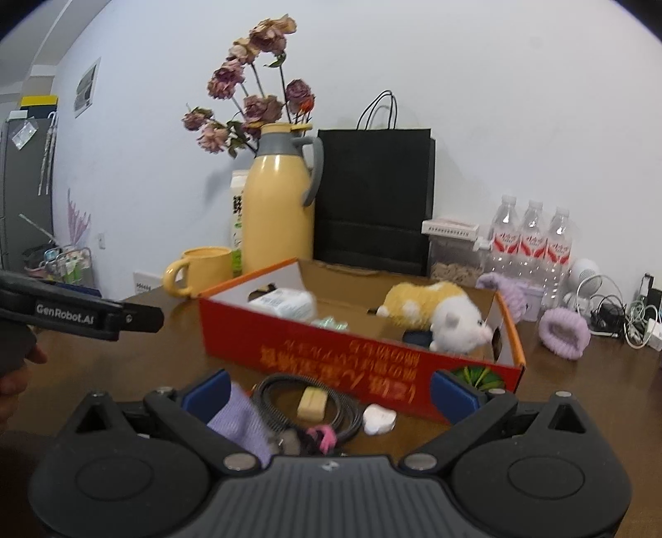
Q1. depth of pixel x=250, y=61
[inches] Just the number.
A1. 20.0

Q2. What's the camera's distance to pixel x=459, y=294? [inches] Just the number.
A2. 12.8

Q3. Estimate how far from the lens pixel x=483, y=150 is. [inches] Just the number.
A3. 21.4

